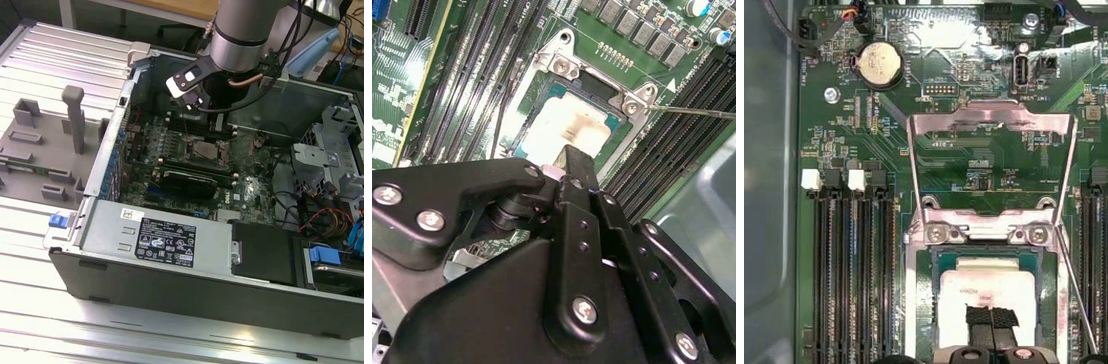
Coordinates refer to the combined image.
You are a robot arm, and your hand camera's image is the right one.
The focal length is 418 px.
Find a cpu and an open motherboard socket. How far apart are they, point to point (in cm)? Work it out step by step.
Cpu: at (987, 290), depth ≈ 18.2 cm
Open motherboard socket: at (920, 298), depth ≈ 19.5 cm
Offset in the image plane ≈ 3.2 cm
Depth offset = 19.5 - 18.2 = 1.3 cm
Straight-line distance = √(offset in the image plane² + depth offset²) = √(3.2² + 1.3²) = 3.5 cm
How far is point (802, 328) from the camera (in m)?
0.196
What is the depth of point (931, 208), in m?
0.193
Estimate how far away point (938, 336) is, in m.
0.189
